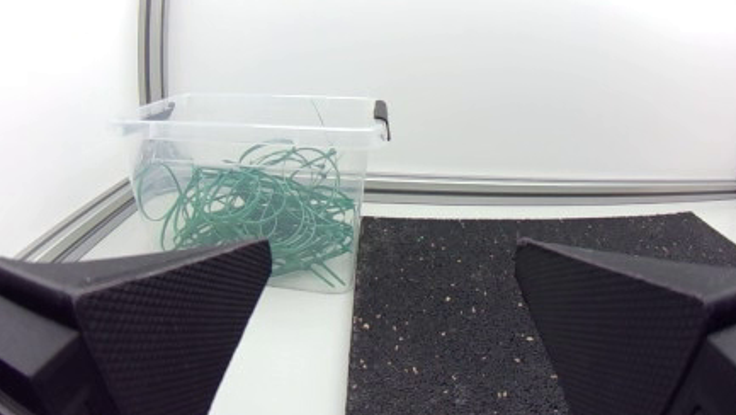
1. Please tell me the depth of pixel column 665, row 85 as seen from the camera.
The scene depth at pixel column 665, row 85 is 0.562 metres.
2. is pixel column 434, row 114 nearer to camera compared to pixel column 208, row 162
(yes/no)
No.
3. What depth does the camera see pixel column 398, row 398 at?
Relative to the camera, pixel column 398, row 398 sits at a depth of 0.256 metres.
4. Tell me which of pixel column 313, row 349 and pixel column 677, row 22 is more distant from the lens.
Of pixel column 313, row 349 and pixel column 677, row 22, the camera is farther from pixel column 677, row 22.
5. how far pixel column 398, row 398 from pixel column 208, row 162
A string stretched from pixel column 398, row 398 to pixel column 208, row 162 would measure 0.252 metres.
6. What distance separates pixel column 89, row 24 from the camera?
The camera sees pixel column 89, row 24 at a depth of 0.375 metres.
